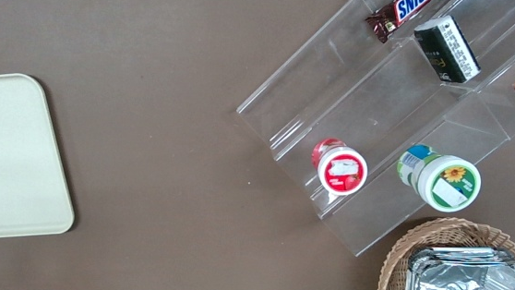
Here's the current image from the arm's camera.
From one end to the other, the green gum is roughly 9.1 cm.
The physical width of the green gum comes out to 5.0 cm.
The photo places the red-lidded bottle at a depth of 40.3 cm.
Between the cream tray and the green gum, the one that lies farther from the camera is the cream tray.
